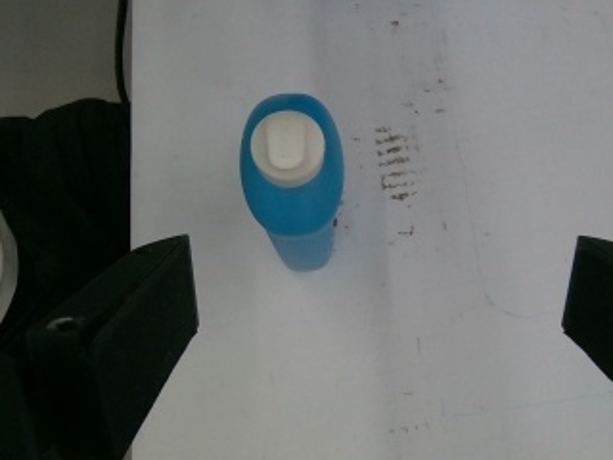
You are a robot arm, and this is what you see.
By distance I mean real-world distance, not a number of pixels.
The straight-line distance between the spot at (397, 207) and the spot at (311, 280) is 10 cm.
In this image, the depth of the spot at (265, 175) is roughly 19 cm.
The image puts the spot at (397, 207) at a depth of 37 cm.
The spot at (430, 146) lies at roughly 38 cm from the camera.
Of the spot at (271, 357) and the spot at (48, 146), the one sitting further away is the spot at (48, 146).
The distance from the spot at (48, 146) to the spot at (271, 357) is 35 cm.
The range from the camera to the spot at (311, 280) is 36 cm.
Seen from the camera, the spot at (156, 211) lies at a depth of 38 cm.
